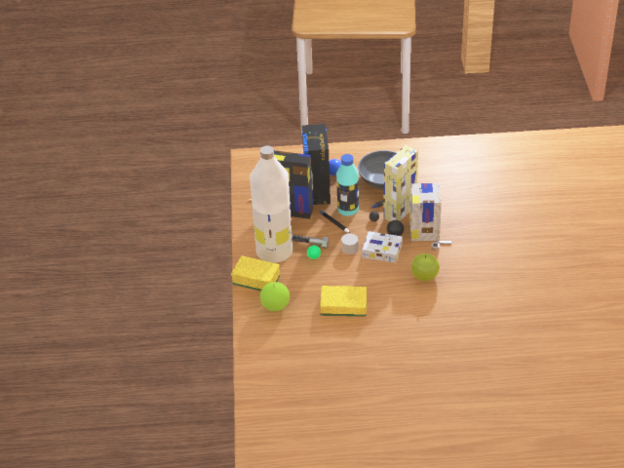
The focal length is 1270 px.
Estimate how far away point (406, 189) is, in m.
3.056
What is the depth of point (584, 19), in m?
4.929
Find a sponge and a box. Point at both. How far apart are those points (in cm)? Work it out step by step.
Sponge: at (343, 300), depth ≈ 286.9 cm
Box: at (382, 247), depth ≈ 299.8 cm
Difference across the image ≈ 15.4 cm
Depth difference = 299.8 - 286.9 = 12.9 cm
Total distance = sqrt(difference across the image^2 + depth difference^2) = sqrt(15.4^2 + 12.9^2) = 20.1 cm
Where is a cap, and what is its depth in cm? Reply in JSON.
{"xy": [349, 244], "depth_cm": 300.3}
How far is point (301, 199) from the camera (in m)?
3.078
